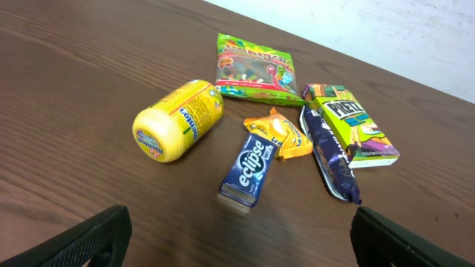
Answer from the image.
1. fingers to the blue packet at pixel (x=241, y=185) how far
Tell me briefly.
approx 139 mm
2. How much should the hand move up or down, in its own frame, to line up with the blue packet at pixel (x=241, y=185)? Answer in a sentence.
Go 76 mm down.
